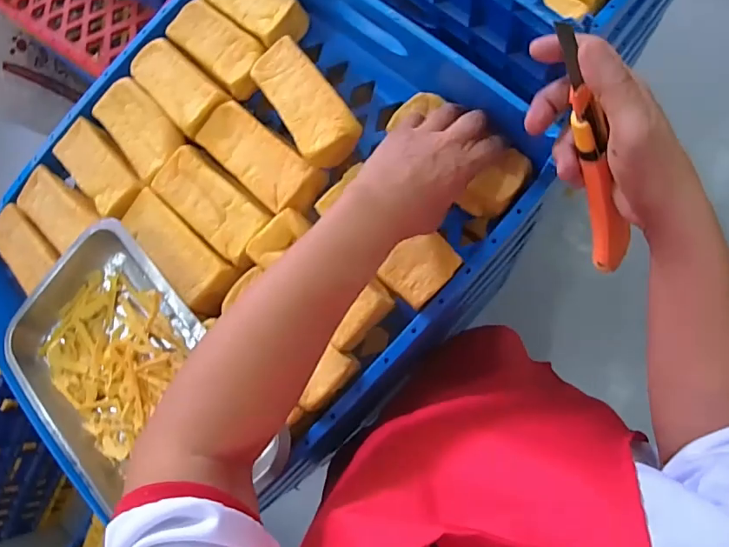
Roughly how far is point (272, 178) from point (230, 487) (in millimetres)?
309

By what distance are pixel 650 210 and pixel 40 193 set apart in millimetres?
626

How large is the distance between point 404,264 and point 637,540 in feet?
0.998

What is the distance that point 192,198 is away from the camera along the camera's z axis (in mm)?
521

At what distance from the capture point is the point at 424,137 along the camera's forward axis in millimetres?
417

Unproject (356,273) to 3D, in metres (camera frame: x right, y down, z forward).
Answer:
(-0.006, 0.000, 0.367)

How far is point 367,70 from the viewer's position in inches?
21.86

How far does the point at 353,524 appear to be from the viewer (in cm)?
29.5

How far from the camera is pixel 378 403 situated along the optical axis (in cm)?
68.1

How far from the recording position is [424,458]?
0.374 meters

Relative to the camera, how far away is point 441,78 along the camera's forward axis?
1.651ft

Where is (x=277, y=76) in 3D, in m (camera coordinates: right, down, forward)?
(-0.088, -0.198, 0.509)

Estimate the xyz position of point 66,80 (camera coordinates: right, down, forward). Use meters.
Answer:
(-0.841, -0.514, 1.257)

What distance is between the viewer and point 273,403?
33.4 centimetres

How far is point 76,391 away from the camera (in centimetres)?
49.5

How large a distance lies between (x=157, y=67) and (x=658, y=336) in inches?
22.54
